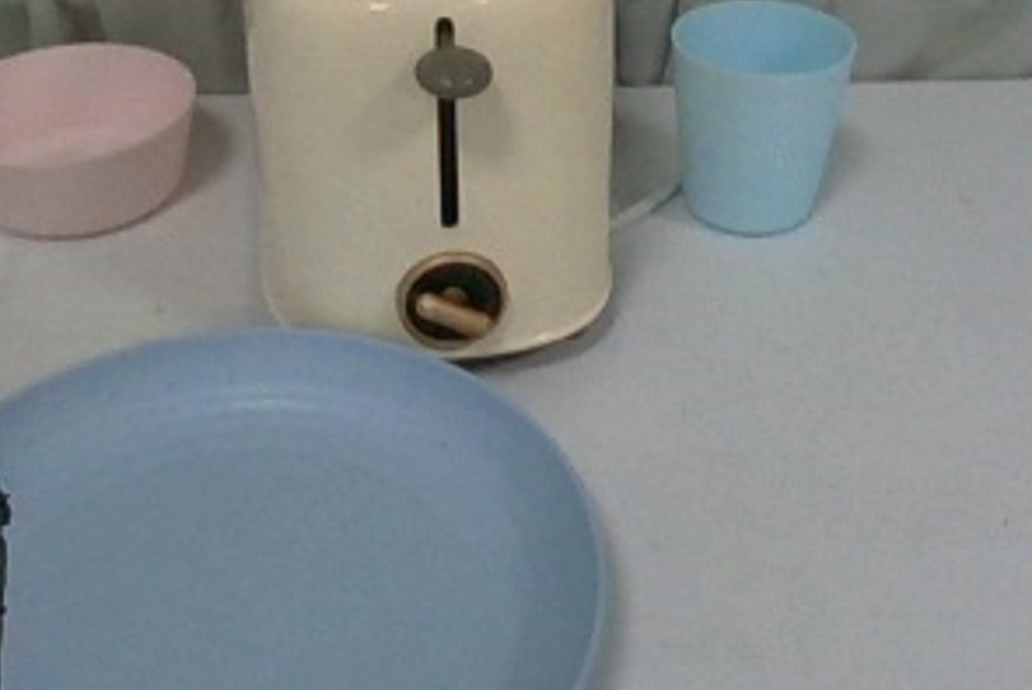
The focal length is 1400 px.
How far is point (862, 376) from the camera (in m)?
0.516
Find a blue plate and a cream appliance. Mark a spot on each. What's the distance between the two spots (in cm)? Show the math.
Blue plate: at (306, 569), depth ≈ 43.3 cm
Cream appliance: at (428, 54), depth ≈ 44.0 cm
Gap across the image ≈ 16.5 cm
Depth gap = 44.0 − 43.3 = 0.7 cm
Straight-line distance = √(gap across the image² + depth gap²) = √(16.5² + 0.7²) = 16.5 cm
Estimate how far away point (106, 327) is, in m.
0.554
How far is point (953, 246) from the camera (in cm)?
58.9
